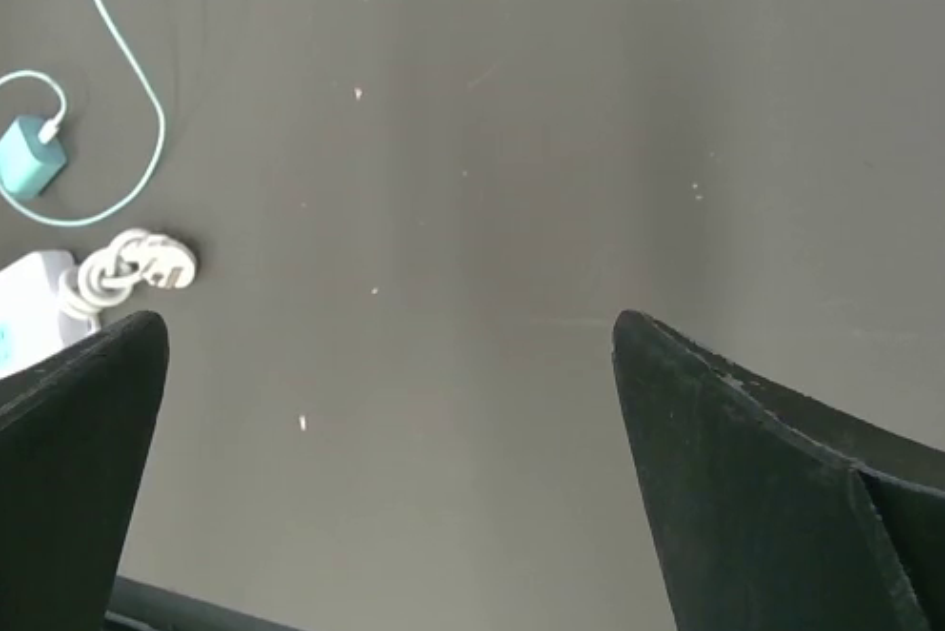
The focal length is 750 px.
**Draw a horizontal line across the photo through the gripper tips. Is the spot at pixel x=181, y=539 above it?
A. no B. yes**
A

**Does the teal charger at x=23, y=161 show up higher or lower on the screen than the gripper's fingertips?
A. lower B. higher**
B

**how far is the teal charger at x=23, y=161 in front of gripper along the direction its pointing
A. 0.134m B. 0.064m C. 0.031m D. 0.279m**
D

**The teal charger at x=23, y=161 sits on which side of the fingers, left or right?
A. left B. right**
A

